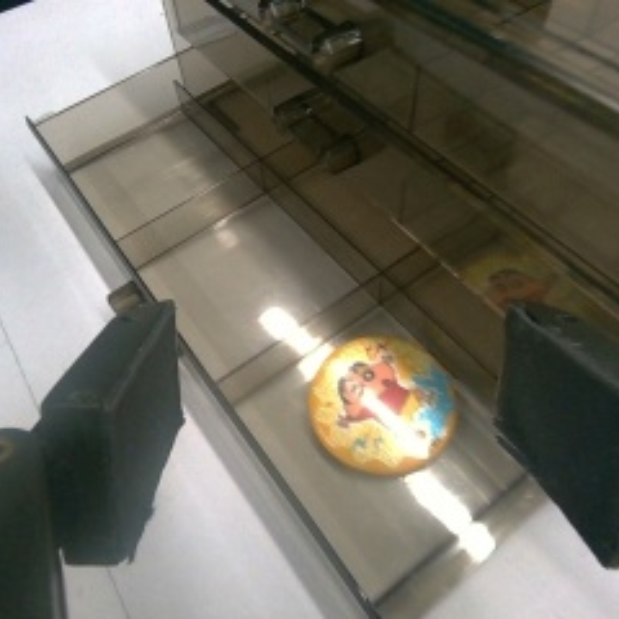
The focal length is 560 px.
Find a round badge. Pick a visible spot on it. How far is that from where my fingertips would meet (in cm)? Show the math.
Where the fingertips would meet: pixel (334, 341), depth ≈ 11.2 cm
Round badge: pixel (385, 419), depth ≈ 16.7 cm
Forward = object depth - fingertip depth = 16.7 - 11.2 = 5.5 cm
Right of the fingertips ≈ 1.9 cm
Down from the fingertips ≈ 2.6 cm
Distance = sqrt(forward^2 + right^2 + down^2) = sqrt(5.5^2 + 1.9^2 + 2.6^2) = 6.4 cm
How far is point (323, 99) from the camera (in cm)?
16.6
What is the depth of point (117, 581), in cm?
15.3
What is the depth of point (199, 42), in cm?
22.3
